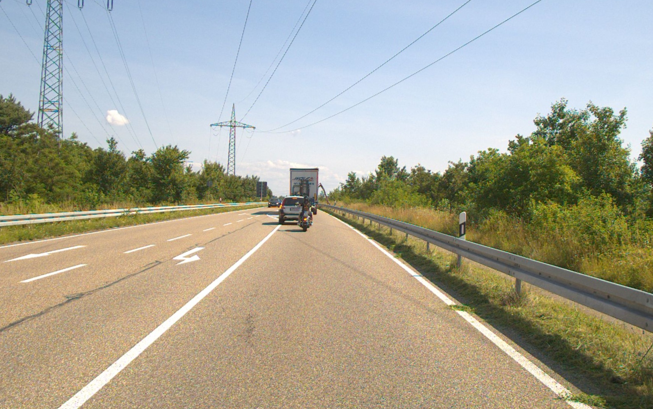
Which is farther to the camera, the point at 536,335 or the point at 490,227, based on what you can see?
the point at 490,227

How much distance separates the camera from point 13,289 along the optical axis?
34.9 ft

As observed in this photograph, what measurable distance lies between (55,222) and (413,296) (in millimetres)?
18498

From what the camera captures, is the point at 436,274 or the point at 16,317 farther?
the point at 436,274

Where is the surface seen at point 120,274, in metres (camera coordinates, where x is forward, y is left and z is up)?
(12.65, 3.94, -1.28)

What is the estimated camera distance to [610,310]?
21.2ft

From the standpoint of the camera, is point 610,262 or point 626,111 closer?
point 610,262

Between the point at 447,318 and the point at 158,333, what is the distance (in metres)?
3.60

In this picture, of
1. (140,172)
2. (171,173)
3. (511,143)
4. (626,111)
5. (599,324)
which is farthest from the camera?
(171,173)

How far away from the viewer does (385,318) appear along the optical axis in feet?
28.0

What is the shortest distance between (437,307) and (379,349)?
287 centimetres

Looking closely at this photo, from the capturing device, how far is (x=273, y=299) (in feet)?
32.5

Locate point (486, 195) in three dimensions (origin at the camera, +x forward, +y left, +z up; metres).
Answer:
(29.68, -7.16, 0.38)

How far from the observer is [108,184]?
51596 mm

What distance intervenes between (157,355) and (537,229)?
1661 cm

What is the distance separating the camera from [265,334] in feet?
24.2

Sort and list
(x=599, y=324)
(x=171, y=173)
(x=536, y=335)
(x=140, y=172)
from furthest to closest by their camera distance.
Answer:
(x=171, y=173) > (x=140, y=172) > (x=599, y=324) > (x=536, y=335)

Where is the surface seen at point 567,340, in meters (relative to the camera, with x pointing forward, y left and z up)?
(6.90, -2.50, -1.34)

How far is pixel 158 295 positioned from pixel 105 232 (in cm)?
1788

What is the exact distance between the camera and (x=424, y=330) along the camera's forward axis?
7698 millimetres

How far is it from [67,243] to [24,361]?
15.3 m

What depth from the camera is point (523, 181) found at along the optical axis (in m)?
29.1

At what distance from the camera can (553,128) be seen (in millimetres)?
39586
